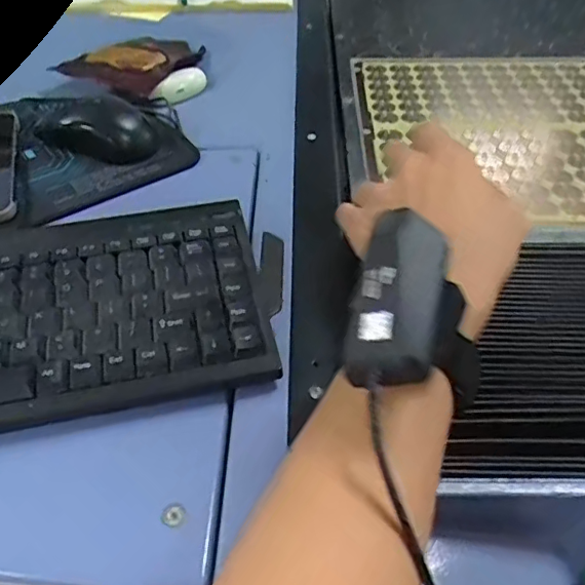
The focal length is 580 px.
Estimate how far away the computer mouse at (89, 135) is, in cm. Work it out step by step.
Edges: (43, 116), (156, 152)
Physical span ≈ 10.0 cm
Apparent span = √((156 - 43)² + (152 - 116)²) = 119 px
Depth = focal length × physical span / apparent span = 580 × 10.0 / 119 = 48.7 cm
